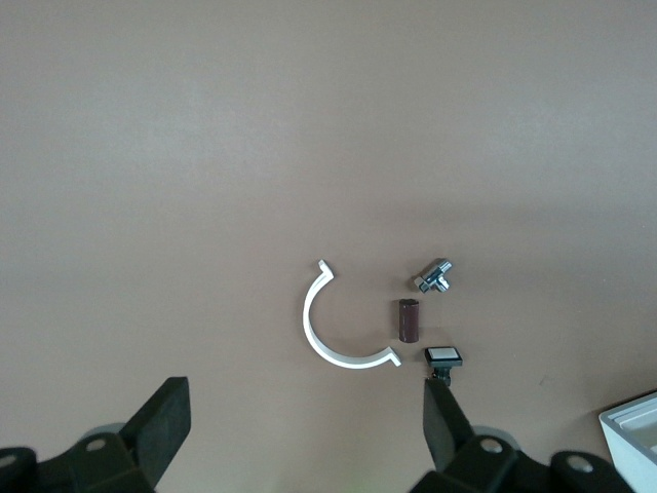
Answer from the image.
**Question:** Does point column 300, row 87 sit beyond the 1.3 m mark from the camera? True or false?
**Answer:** false

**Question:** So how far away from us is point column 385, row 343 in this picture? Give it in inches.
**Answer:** approx. 25 in

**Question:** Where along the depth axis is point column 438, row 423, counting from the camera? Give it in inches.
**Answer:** approx. 5 in

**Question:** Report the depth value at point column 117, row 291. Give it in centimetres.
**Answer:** approx. 60 cm

